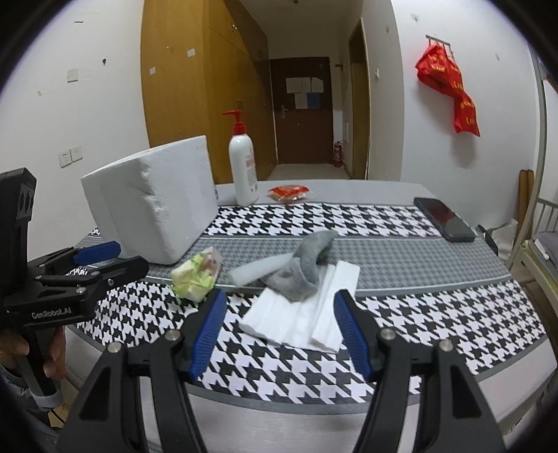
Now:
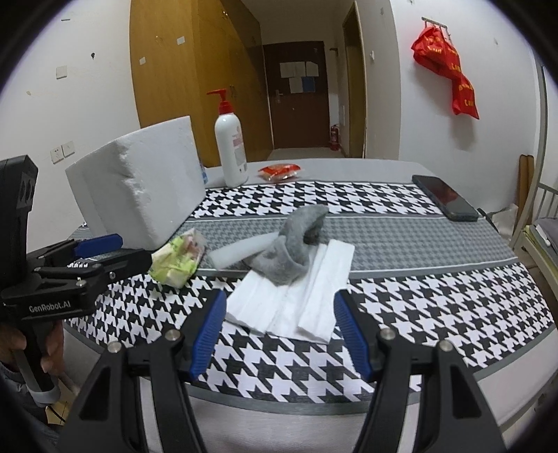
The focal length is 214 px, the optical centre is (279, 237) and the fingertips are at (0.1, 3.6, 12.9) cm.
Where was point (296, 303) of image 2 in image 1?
[308, 317]
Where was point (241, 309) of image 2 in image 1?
[259, 323]
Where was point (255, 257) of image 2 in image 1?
[271, 276]
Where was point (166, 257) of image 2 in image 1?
[187, 273]
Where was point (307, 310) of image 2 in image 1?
[318, 324]
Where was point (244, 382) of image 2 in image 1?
[263, 387]
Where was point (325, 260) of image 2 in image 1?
[334, 279]
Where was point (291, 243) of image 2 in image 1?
[306, 265]
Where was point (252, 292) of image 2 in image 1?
[268, 307]
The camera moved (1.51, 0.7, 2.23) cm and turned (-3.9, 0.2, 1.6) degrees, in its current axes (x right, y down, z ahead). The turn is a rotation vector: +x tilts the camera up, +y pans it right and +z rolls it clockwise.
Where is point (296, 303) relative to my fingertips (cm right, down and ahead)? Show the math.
Same point in image 1: (308, 317)
Lens distortion: too large to triangulate
Estimated depth ≈ 18.1 cm
Right of the camera ≈ 1.5 cm
Down from the camera ≈ 5.8 cm
Offset = (right, down, depth) - fingertips = (1.5, 5.8, 18.1) - (0.1, 3.6, 12.9) = (1.4, 2.2, 5.2) cm
Between the fingers? no
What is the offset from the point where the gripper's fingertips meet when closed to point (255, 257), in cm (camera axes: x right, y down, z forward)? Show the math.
Same point in image 1: (271, 276)
Lens distortion: small
Corrected for the turn = (271, 276) rotated by (3.9, -0.2, -1.6) degrees = (271, 261)
Shift in x = 271 - 255 = 16 px
Pixels from centre = 271 - 279 = -8 px
Depth = (focal length * move right - pixels from centre * move ahead) / shift = (214 * 1.51 - (-8) * 2.23) / 16 = (323.14 - (-17.84)) / 16 = 340.98 / 16 = 21.3 cm
Right of the camera = (x - centre x) * depth / focal length = (255 - 279) * 21.3 / 214 = -2.4 cm
Down from the camera = (y - centre y) * depth / focal length = (257 - 237) * 21.3 / 214 = 2.0 cm
Offset = (right, down, depth) - fingertips = (-2.4, 2.0, 21.3) - (0.1, 3.6, 12.9) = (-2.5, -1.6, 8.4) cm
Between the fingers? no
